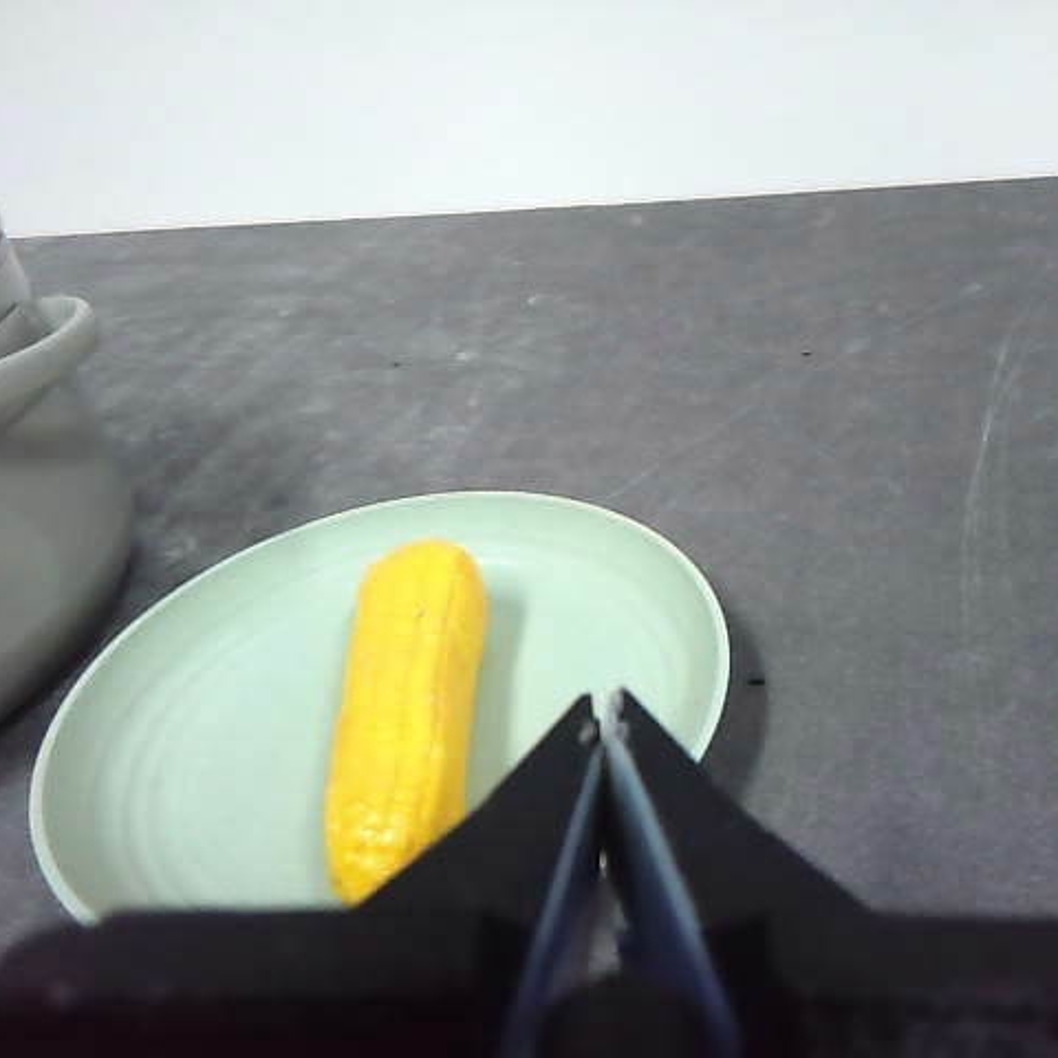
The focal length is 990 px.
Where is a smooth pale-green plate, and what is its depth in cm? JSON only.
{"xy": [184, 754], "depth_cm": 30.8}
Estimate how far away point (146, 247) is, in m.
0.827
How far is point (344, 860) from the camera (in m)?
0.235
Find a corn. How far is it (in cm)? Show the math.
Position in the image: (395, 794)
Endpoints: (339, 714), (471, 729)
Size in pixels = sqrt((471 - 339)^2 + (729 - 714)^2) = 133 px
True size ≈ 3.6 cm
Depth = focal length * true size / size in pixels = 990 * 3.6 / 133 = 26.8 cm
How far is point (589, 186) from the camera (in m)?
0.776
